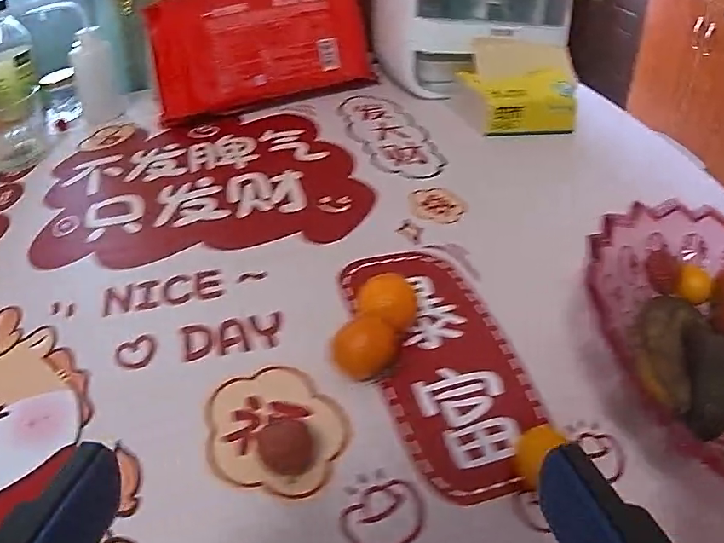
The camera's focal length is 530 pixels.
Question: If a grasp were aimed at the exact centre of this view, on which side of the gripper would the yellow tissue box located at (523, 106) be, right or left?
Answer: right

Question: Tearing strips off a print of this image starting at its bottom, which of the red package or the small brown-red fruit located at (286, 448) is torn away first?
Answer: the small brown-red fruit

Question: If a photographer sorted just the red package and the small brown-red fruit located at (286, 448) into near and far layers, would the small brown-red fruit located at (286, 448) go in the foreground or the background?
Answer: the foreground

